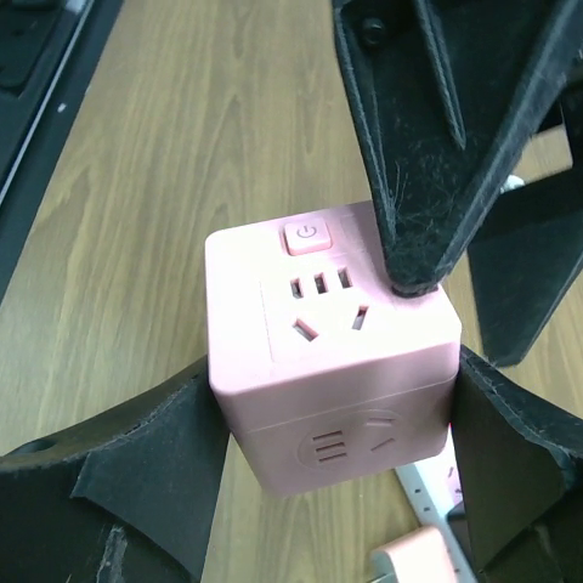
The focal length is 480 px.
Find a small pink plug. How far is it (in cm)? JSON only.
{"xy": [334, 371], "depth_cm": 10.9}
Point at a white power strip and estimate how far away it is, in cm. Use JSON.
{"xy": [428, 480], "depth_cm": 31.4}
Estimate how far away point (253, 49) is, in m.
0.46
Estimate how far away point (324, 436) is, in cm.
12.7
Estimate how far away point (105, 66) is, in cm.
36.5
